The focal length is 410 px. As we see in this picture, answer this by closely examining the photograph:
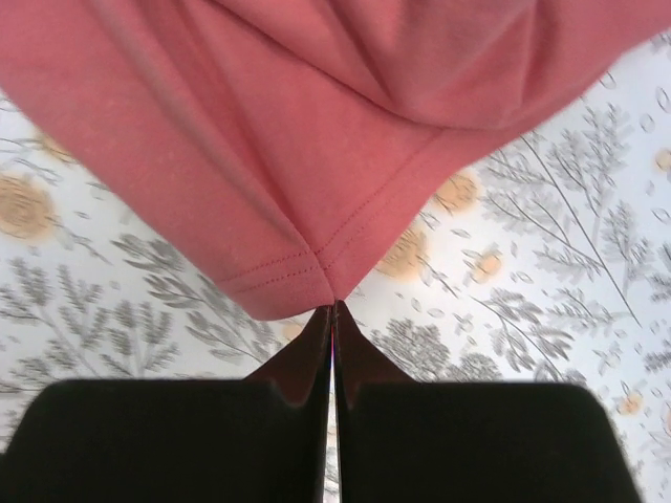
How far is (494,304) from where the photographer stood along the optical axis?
220mm

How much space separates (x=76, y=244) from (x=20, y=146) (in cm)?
4.6

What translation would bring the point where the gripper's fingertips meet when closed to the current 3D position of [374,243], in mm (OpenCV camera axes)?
(20, -25, 44)

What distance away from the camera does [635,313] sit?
0.231m

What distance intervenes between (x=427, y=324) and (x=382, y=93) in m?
0.119

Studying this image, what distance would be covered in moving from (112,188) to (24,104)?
0.044m

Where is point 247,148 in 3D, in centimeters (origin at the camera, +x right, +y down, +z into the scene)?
(-3.6, -4.5, 17.0)

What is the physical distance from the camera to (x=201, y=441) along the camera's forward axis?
0.031m

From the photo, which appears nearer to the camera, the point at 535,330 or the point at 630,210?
the point at 630,210

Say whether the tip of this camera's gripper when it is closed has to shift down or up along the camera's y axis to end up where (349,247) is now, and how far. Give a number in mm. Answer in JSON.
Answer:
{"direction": "up", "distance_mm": 23}

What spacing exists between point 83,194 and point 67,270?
0.129 feet

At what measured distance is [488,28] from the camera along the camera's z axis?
0.509 ft

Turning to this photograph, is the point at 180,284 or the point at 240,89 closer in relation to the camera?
the point at 240,89

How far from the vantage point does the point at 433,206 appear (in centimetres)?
19.7

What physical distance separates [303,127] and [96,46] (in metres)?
0.085

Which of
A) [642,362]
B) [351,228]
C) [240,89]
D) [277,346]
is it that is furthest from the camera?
[642,362]

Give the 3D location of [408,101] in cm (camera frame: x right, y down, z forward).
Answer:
(3.0, -6.4, 16.8)

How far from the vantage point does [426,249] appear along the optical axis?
0.205 meters

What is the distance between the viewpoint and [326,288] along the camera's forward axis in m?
0.181

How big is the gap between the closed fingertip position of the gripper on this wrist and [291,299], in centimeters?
3.3

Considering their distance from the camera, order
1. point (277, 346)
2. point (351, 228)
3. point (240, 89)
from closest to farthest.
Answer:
point (240, 89), point (351, 228), point (277, 346)

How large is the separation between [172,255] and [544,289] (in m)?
0.192

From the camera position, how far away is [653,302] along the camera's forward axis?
0.751ft

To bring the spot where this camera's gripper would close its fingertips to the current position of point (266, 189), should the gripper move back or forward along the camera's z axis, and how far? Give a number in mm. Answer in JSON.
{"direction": "forward", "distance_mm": 24}

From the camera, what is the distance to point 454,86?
6.53 inches

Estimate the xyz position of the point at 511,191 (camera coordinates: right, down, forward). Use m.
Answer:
(0.084, -0.031, 0.198)

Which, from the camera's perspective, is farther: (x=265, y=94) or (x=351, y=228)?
(x=351, y=228)
